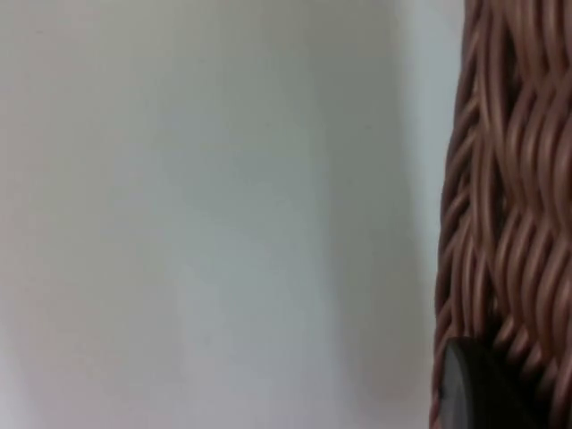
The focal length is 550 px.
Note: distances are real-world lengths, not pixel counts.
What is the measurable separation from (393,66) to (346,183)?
0.220 ft

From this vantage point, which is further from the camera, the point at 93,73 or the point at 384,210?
the point at 384,210

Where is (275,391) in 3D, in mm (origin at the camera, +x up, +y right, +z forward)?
(-82, -7, 270)

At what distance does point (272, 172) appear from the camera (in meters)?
0.257

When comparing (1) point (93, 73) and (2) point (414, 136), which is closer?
(1) point (93, 73)

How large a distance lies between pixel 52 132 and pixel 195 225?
6.8cm

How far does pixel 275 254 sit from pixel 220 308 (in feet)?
0.120

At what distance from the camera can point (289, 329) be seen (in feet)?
0.890

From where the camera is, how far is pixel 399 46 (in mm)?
288

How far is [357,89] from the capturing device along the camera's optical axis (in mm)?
278

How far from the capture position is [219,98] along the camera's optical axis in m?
0.242

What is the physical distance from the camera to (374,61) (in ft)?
0.925

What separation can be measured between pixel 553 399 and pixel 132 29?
7.84 inches

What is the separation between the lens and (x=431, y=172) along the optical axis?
0.305 metres

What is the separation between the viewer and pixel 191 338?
24.9 centimetres

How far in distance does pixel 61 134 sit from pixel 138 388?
0.111 metres

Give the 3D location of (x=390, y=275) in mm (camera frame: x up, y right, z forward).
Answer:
(-28, 55, 297)

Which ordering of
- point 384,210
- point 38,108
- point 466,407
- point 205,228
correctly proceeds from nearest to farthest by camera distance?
point 466,407, point 38,108, point 205,228, point 384,210

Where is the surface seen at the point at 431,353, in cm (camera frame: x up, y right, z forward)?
(-7.4, 8.1, 31.5)

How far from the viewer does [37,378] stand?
0.723ft

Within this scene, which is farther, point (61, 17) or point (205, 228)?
point (205, 228)

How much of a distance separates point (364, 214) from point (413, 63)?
85 millimetres

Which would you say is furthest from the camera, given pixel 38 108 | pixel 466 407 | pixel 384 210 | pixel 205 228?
pixel 384 210
